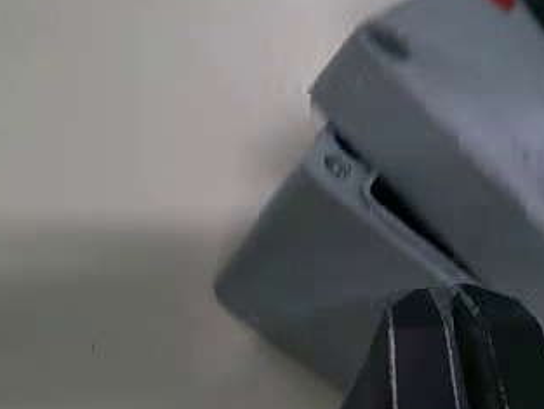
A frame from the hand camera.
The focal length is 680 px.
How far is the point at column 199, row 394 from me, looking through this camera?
About 12.2 centimeters
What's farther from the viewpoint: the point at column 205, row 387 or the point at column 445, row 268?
The point at column 205, row 387
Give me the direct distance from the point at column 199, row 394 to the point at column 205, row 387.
About 0.2 centimeters
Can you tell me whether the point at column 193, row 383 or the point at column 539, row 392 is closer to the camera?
The point at column 539, row 392
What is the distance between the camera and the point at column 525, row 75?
About 12.2 centimeters
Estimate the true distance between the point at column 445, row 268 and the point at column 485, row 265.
About 0.6 centimeters
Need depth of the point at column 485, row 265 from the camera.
About 10.2 centimeters
